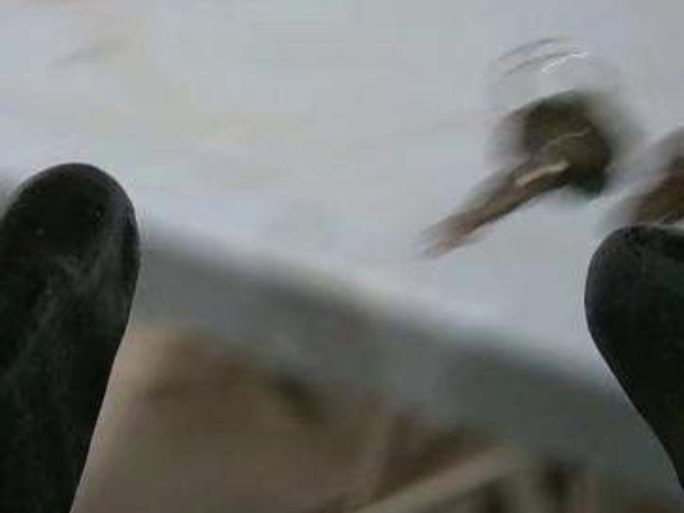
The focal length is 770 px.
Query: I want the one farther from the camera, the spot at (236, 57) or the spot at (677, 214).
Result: the spot at (236, 57)
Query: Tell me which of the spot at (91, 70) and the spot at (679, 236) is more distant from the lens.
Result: the spot at (91, 70)
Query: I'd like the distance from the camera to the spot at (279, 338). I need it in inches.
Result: 8.2 inches
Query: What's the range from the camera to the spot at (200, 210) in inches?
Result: 8.3 inches
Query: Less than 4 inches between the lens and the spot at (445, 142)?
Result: nope
